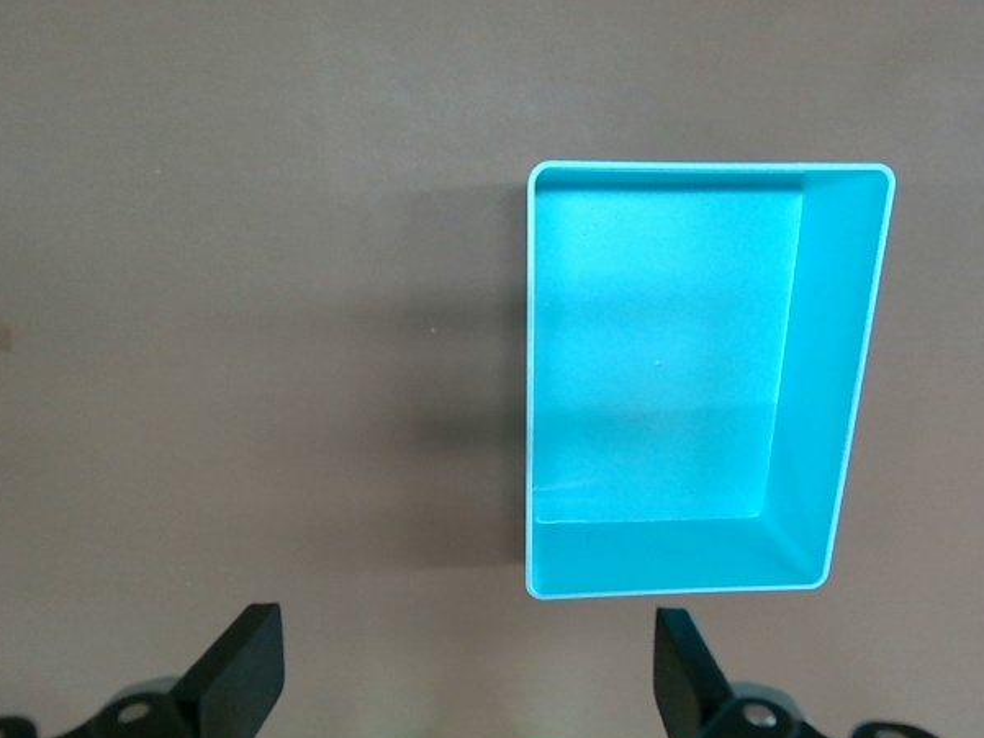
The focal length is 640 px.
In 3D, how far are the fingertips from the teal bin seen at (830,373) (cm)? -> 41 cm.
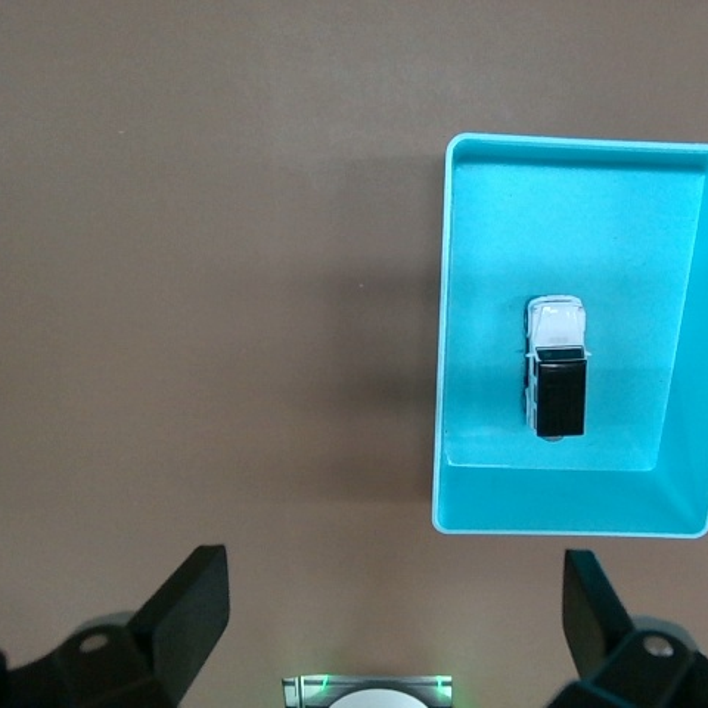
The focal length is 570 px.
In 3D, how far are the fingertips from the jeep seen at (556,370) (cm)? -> 35 cm.
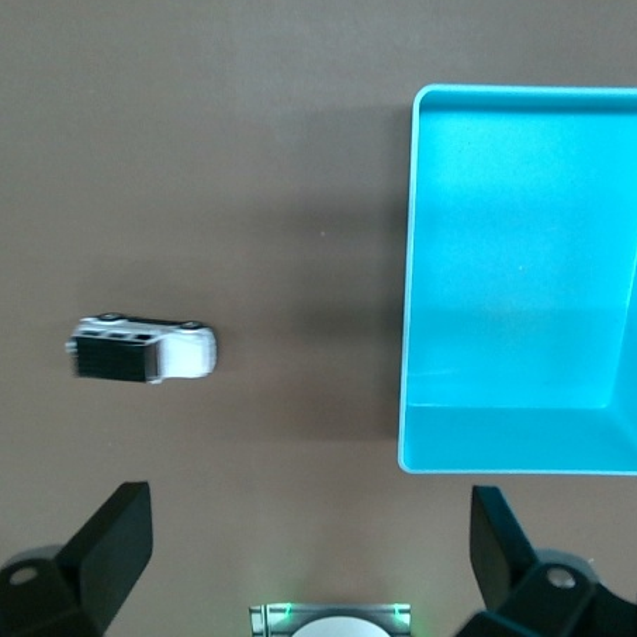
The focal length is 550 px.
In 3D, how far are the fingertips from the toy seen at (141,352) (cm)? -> 35 cm.
